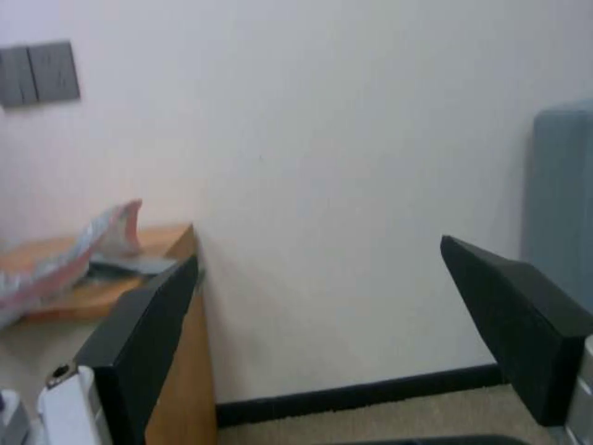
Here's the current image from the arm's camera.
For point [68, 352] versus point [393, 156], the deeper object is point [393, 156].
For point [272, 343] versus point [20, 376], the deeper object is point [272, 343].
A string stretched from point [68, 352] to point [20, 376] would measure 7 cm.
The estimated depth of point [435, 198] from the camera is 76 cm.
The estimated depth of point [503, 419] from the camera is 82 cm.
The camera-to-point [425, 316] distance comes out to 84 cm.
